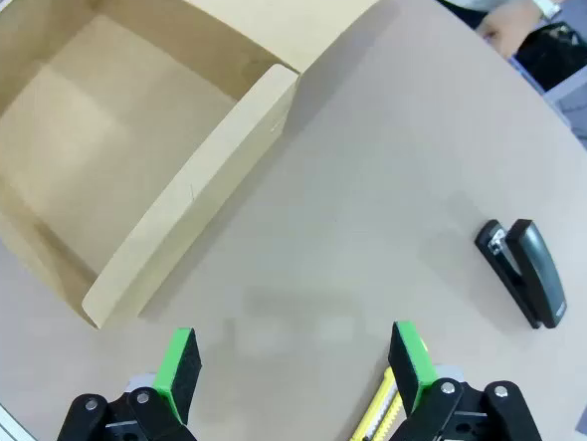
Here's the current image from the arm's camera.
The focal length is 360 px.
From the lens, the knife at 375,423 is about 247mm away.
Measured from the camera, the black stapler at 522,272 is 265mm away.
Of pixel 503,261 and pixel 228,392, the more remote from the camera is pixel 503,261.
The depth of pixel 43,204 exceeds that of pixel 237,4 by 36mm.
Looking through the camera, pixel 497,255 is about 285mm away.
The range from the camera to pixel 382,75 is 308mm.
From the lens, pixel 445,281 is about 283mm away.
